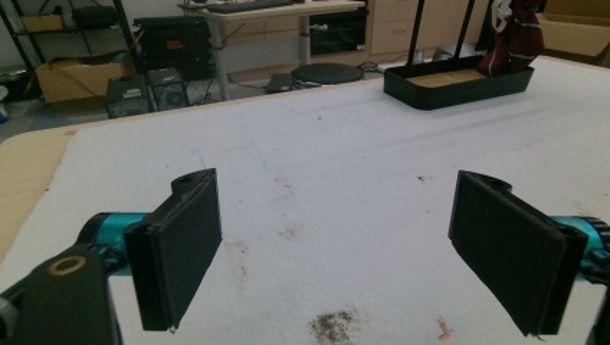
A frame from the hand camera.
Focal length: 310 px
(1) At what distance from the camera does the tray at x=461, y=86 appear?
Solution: 39.7 cm.
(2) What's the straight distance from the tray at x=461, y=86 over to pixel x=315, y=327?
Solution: 35.9 cm.
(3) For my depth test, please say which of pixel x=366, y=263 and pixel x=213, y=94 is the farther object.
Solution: Pixel x=213, y=94.
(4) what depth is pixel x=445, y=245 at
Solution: 20.9 cm.
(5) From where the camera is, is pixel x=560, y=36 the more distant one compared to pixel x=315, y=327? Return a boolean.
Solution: True
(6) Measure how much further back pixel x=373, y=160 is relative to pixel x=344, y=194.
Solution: 4.4 cm.
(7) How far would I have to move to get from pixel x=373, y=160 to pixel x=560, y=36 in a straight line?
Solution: 200.9 cm.
